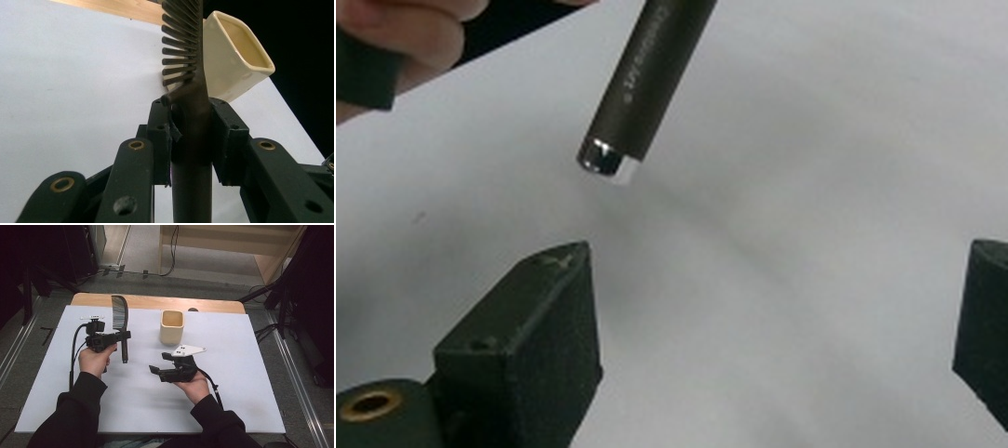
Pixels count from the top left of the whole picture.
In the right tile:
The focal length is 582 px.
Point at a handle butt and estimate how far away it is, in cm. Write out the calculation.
Pixel: (347, 68)
Endpoints: (339, 97), (364, 47)
Size in pixels = √((364 - 339)² + (97 - 47)²) = 56 px
True size ≈ 1.7 cm
Distance = focal length × true size / size in pixels = 582 × 1.7 / 56 = 17.7 cm
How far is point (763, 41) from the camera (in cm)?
35.2
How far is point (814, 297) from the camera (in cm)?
21.4
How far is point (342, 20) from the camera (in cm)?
16.1
